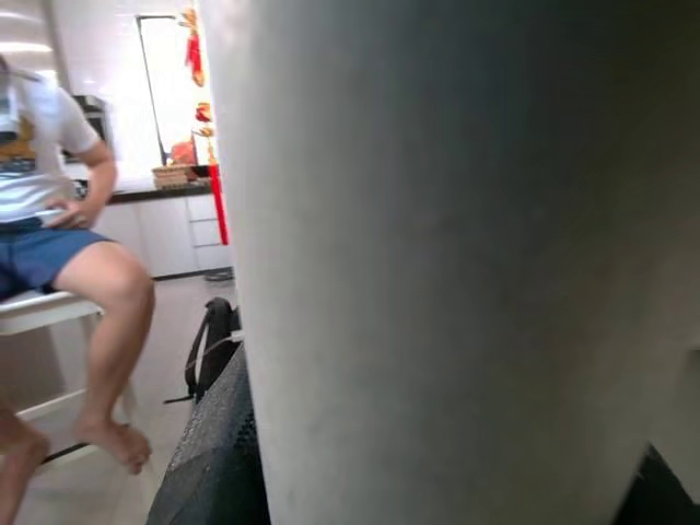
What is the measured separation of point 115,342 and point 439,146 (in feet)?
3.42

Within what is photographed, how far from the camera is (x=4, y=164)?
3.384ft

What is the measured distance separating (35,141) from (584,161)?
131.1 centimetres

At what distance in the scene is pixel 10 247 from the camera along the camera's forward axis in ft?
3.17

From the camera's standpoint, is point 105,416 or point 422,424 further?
point 105,416

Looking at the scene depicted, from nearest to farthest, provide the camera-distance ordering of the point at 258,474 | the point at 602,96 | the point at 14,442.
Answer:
the point at 602,96, the point at 258,474, the point at 14,442

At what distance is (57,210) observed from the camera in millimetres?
1072

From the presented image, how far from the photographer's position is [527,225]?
4.7 centimetres

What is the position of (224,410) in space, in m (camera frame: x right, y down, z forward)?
(-0.019, 0.024, 0.068)

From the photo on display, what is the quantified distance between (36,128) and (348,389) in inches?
51.10

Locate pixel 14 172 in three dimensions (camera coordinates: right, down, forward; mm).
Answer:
(-794, -204, 1041)

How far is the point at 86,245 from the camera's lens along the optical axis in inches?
38.77

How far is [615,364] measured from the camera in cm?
5.2

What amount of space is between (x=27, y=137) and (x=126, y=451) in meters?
0.78

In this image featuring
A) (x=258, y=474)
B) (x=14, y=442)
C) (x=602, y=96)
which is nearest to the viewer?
(x=602, y=96)

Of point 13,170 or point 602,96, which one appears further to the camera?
point 13,170

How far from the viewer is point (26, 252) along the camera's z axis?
3.180 ft

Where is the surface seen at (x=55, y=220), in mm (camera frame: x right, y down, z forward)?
(-711, -91, 1058)

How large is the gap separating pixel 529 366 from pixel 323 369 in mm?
25

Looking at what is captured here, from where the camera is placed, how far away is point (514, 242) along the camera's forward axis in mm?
47

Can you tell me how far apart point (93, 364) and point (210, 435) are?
1041mm

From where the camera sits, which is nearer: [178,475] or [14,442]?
[178,475]

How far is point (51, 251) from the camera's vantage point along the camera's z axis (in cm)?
97.1
